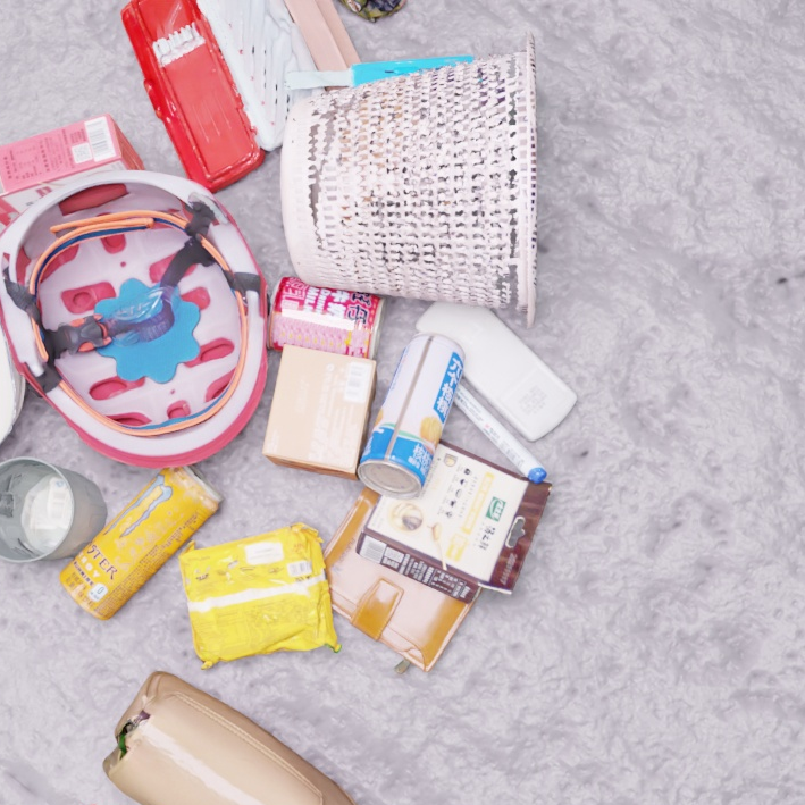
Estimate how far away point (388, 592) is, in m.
0.864
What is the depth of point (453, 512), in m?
0.825
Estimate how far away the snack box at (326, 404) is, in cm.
87.1
